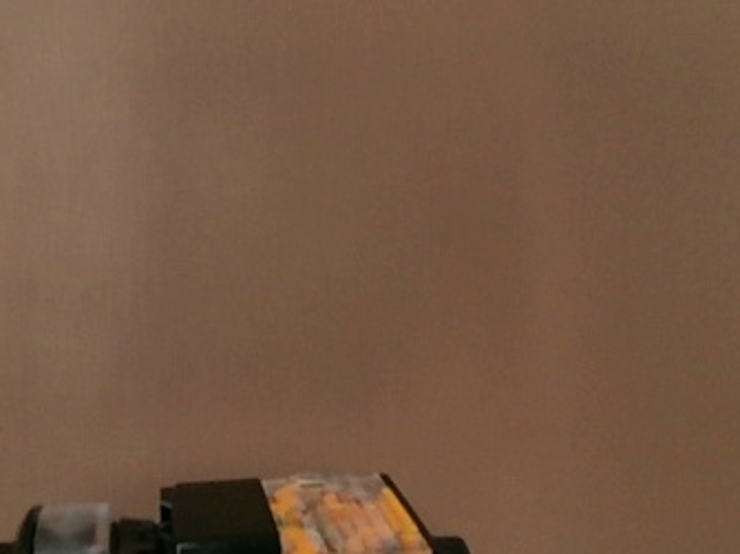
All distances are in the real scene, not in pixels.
What's the spatial distance between point (x=714, y=270) and point (x=721, y=477)? A rough figure will do. Reply in plain English.
Answer:
I get 0.06 m.
What's the z-distance of point (x=721, y=477) from the camera? A rough figure will do. Reply in plain English.
Answer:
It's 0.26 m away.
Which lies at the greater depth: point (x=553, y=515) or point (x=641, y=7)? Reply in plain English.
Answer:
Looks like point (x=641, y=7).
